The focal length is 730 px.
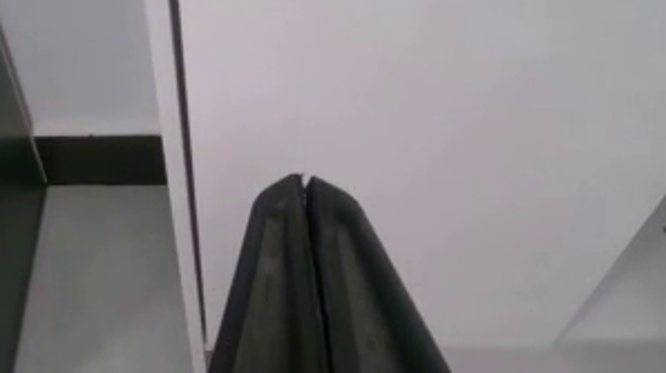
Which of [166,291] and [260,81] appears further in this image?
[166,291]

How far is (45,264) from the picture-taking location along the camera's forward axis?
2.058 feet

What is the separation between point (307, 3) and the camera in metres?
0.262

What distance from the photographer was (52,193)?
2.197 ft

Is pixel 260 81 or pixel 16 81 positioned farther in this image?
pixel 16 81

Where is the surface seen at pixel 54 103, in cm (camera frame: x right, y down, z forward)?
(-24.1, -7.2, 61.4)

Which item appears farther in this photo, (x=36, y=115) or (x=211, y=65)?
(x=36, y=115)

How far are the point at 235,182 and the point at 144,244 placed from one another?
0.347m

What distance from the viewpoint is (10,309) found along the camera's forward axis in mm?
561

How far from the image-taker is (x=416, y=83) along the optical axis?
0.296 meters

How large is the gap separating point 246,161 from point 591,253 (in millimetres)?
195

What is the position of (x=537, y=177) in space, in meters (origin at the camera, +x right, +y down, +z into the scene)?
(0.092, -0.003, 0.348)

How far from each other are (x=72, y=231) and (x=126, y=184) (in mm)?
71

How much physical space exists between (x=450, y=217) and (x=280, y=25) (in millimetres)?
145

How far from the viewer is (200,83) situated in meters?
0.287

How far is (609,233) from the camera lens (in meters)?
0.386

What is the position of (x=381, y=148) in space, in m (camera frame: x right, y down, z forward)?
(0.020, -0.016, 0.324)

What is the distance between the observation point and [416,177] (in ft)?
1.123

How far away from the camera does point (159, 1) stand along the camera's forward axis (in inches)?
10.13

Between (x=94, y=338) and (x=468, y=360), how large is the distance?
1.009 ft

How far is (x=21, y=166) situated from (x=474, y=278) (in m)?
0.398
